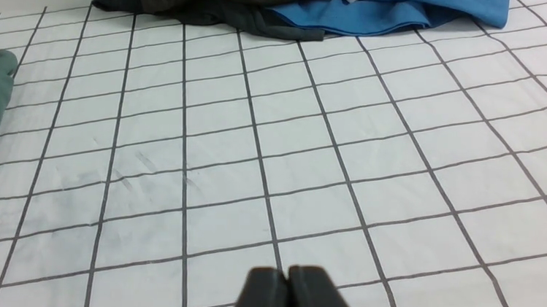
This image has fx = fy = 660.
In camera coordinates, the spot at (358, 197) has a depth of 38 cm.
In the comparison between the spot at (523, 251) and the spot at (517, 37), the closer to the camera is the spot at (523, 251).
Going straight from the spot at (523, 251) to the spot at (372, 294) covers 8 cm.
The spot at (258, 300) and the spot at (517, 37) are 47 cm apart.
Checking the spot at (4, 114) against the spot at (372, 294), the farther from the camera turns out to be the spot at (4, 114).
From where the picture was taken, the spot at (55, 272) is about 35 cm away.
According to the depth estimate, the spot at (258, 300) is 10 cm from the camera.
